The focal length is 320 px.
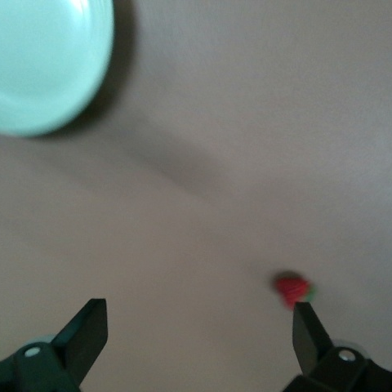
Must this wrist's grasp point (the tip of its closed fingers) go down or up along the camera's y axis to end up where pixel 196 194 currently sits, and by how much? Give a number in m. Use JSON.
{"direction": "up", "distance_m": 0.066}

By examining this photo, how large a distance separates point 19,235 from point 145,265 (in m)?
0.143

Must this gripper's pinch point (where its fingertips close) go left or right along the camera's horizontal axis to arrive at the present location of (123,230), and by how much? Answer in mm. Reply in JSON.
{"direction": "left", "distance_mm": 75}

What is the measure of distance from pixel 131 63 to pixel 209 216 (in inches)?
6.05

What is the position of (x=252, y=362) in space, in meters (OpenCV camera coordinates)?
(0.062, 0.181, 0.337)

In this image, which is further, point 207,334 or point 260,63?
point 207,334

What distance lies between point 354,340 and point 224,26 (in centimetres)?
32.2

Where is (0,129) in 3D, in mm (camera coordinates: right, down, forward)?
(-175, -60, 299)

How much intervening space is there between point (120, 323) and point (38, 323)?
0.337 feet

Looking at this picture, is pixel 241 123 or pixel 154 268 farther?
pixel 154 268

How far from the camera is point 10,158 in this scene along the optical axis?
33.2cm

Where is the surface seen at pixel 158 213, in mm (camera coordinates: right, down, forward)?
(-37, 17, 314)

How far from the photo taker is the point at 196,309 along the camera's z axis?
0.334 metres

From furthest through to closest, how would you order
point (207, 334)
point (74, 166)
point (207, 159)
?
1. point (207, 334)
2. point (74, 166)
3. point (207, 159)

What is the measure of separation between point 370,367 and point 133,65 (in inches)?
10.81

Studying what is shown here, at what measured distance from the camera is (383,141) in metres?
0.254

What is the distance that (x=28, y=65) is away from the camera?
29.8 cm

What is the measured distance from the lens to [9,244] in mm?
361

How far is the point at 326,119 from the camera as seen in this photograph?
10.23 inches

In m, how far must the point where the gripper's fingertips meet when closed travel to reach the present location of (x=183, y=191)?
0.156

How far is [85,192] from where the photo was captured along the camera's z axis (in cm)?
32.5

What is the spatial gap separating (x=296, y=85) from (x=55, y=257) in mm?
299

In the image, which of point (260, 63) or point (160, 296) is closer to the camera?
point (260, 63)

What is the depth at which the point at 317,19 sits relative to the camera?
0.243 meters

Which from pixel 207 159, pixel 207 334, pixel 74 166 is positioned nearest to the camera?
pixel 207 159

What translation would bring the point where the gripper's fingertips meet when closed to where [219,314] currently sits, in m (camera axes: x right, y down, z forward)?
(0.023, 0.061, 0.166)

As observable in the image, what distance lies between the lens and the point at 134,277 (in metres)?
0.339
